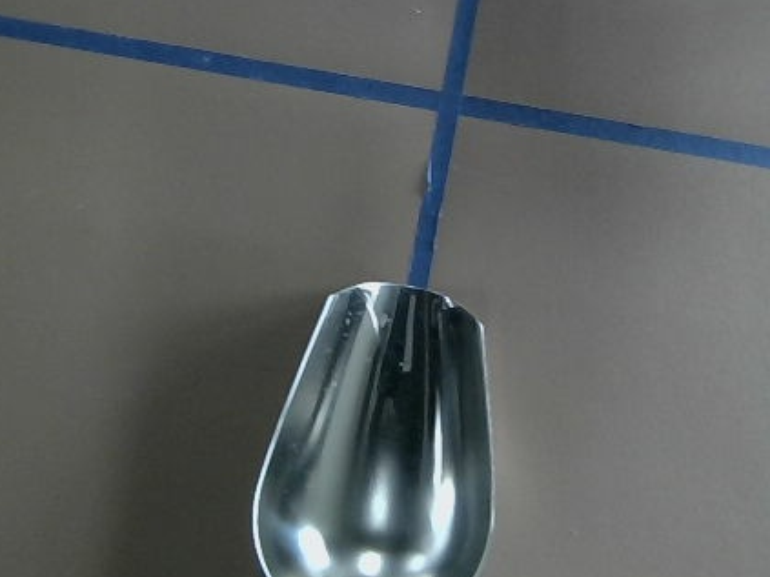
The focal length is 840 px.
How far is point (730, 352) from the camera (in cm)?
39.5
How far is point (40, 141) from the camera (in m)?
0.404
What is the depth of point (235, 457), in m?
0.390
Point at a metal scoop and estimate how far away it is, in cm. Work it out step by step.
Pixel: (374, 497)
Opposite edges: (255, 495), (492, 495)
Size in the image = 492 - 255 = 237 px
Real size: about 9.9 cm
Depth = focal length * real size / size in the image = 840 * 9.9 / 237 = 35.1 cm
